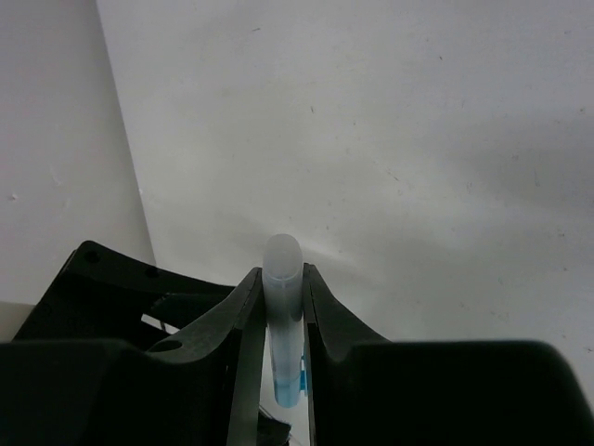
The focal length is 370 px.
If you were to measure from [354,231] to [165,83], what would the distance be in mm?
304

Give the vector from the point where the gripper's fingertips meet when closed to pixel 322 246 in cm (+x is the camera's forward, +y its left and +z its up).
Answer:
(13.2, -2.3, 0.3)

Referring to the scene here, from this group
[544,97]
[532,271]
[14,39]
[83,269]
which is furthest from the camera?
[14,39]

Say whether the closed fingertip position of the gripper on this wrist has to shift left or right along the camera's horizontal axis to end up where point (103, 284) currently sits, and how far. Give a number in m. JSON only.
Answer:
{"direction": "left", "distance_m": 0.096}

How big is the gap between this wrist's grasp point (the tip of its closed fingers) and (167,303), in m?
0.080

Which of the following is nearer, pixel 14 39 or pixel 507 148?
pixel 507 148

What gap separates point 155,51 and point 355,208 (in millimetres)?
326

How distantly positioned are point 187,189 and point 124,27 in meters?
0.229

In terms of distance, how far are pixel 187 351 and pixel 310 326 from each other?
0.096ft

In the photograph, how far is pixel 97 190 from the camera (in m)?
0.623

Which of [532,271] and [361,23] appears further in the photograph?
[361,23]

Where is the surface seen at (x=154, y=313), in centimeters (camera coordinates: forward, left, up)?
(19.7, 7.8, -4.7)

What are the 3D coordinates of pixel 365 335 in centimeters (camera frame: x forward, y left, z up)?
(7.8, -1.4, -2.4)

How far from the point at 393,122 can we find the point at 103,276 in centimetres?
17.5

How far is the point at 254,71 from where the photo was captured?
28.4 cm

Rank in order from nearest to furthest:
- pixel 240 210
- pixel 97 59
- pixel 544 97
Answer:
1. pixel 544 97
2. pixel 240 210
3. pixel 97 59

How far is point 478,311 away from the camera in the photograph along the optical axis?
0.194 m

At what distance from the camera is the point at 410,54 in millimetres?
182

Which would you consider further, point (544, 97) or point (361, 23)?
point (361, 23)

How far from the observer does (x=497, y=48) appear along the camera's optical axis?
0.500 feet

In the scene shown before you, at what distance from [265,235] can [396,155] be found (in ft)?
0.548

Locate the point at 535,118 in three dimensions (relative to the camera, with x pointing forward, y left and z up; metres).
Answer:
(0.148, -0.097, 0.044)

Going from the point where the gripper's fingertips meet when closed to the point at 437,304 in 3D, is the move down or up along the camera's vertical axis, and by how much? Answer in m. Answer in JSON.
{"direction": "down", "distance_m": 0.027}

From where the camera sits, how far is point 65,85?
1.870 feet

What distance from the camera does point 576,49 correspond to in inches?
5.22

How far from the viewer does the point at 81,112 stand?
1.932ft

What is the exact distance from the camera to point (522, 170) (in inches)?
6.23
